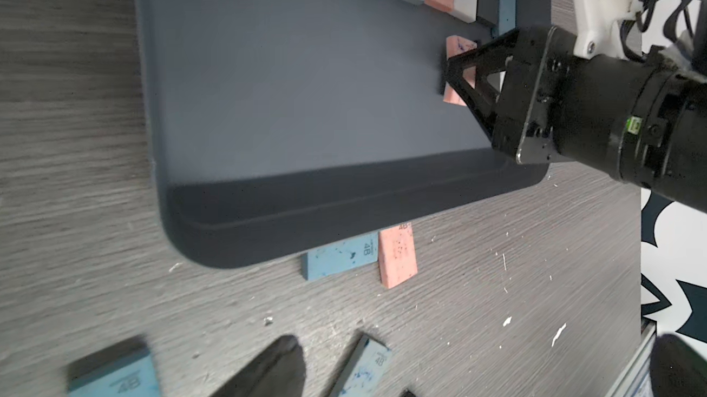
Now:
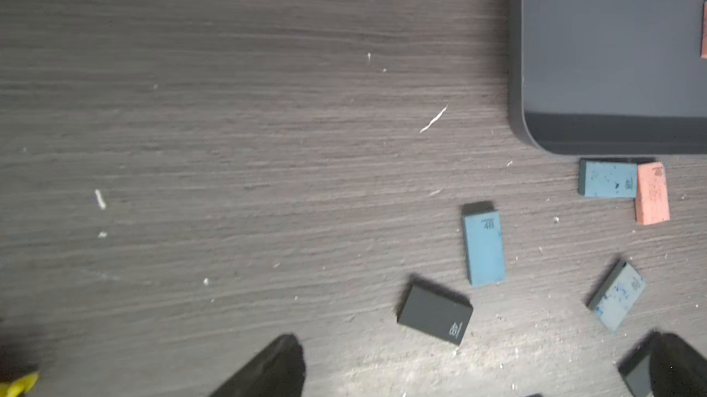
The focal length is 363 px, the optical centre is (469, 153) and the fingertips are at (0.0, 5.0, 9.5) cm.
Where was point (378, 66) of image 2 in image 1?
out of view
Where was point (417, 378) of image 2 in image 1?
out of view
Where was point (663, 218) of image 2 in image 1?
[409, 273]
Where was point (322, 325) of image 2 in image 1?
out of view
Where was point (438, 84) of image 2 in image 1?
out of view
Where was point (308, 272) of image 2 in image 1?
out of view
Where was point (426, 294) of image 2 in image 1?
out of view
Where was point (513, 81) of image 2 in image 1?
[148, 140]
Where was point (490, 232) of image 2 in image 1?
[134, 393]
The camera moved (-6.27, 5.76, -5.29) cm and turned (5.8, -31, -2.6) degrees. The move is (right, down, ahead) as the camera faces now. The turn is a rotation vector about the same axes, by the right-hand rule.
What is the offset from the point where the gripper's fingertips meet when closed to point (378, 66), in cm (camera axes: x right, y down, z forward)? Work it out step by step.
Match in image 1: out of view, so can't triangulate
Estimated depth ≈ 23.7 cm
Right of the camera ≈ -5.9 cm
Down from the camera ≈ -5.3 cm
Offset = (right, down, depth) - fingertips = (-5.9, -5.3, 23.7) - (0.0, 5.0, 9.5) = (-5.9, -10.3, 14.2) cm
Would the fingertips close on that exact spot? no
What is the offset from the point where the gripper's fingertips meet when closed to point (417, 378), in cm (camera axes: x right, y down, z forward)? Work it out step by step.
Match in image 1: out of view, so can't triangulate
Estimated depth ≈ 24.0 cm
Right of the camera ≈ -3.5 cm
Down from the camera ≈ 14.0 cm
Offset = (right, down, depth) - fingertips = (-3.5, 14.0, 24.0) - (0.0, 5.0, 9.5) = (-3.5, 9.0, 14.5) cm
Would the fingertips close on that exact spot? no
